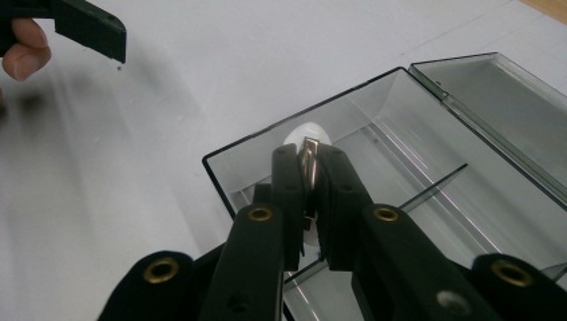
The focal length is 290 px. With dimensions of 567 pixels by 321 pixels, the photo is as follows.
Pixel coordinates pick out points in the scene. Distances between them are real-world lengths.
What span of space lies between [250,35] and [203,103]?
82 millimetres

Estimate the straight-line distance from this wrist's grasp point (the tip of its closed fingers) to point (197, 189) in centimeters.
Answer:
8.5

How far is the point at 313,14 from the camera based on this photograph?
265 millimetres

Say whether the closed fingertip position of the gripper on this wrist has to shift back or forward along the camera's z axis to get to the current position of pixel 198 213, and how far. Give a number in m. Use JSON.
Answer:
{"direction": "forward", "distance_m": 0.052}

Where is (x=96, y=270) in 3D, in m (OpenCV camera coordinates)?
(-0.095, 0.057, 0.148)

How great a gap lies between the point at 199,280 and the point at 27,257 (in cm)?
15.0

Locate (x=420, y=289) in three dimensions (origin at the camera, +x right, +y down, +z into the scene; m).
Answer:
(0.023, 0.021, 0.048)

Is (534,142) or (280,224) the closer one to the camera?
(280,224)

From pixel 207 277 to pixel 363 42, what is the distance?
23.5cm

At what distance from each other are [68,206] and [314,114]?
5.87 inches

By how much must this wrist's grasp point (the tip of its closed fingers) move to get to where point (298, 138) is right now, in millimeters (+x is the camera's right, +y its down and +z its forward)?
(-3, -15, 4)

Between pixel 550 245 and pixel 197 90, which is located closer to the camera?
pixel 550 245

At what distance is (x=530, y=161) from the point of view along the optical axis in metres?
0.18

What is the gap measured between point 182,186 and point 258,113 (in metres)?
0.07

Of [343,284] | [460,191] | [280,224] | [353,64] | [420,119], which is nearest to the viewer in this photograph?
[280,224]

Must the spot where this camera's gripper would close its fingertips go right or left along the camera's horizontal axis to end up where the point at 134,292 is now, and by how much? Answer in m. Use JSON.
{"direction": "left", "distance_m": 0.036}

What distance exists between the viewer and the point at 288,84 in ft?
0.71

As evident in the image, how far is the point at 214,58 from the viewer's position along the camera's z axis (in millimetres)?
232

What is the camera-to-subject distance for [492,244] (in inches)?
6.11

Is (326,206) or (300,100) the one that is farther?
(300,100)

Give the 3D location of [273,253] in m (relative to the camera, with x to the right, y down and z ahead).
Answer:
(-0.002, 0.018, 0.057)

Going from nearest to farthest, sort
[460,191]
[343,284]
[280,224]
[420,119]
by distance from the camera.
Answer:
[280,224] < [343,284] < [460,191] < [420,119]

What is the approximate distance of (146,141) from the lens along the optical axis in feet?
0.62

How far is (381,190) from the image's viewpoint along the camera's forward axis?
172 mm

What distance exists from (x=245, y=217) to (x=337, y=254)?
0.089 feet

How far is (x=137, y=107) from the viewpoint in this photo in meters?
0.20

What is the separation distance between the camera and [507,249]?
6.05 inches
